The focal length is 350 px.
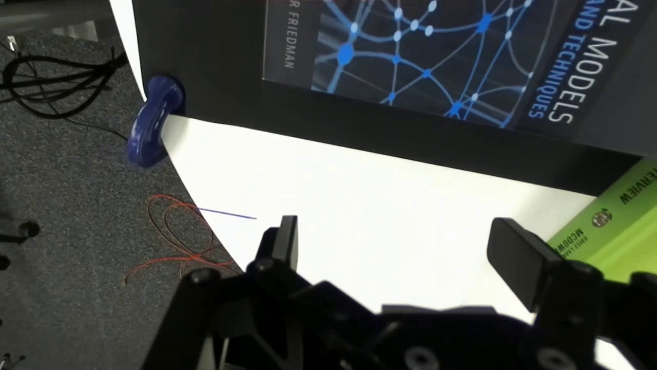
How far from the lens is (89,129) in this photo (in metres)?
1.239

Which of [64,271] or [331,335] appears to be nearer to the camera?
[331,335]

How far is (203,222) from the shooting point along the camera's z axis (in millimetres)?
1394

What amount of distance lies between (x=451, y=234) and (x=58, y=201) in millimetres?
1655

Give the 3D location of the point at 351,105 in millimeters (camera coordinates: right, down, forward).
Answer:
(23, -64, 285)

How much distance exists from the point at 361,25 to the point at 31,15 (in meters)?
0.529

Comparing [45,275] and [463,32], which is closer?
[463,32]

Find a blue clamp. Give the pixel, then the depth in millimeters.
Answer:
[151, 125], 297 millimeters

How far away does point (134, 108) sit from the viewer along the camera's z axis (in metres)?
1.165

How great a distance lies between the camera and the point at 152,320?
1.814m

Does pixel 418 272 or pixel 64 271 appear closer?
pixel 418 272

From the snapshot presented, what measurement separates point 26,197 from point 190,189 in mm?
1577

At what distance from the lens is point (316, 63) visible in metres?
0.189

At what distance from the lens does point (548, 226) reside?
0.320 metres

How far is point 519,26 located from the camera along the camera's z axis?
163 mm

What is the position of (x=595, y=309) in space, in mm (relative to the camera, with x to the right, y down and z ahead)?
(67, 31, 86)

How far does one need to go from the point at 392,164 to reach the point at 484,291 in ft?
0.607

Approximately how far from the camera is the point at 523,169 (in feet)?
0.961
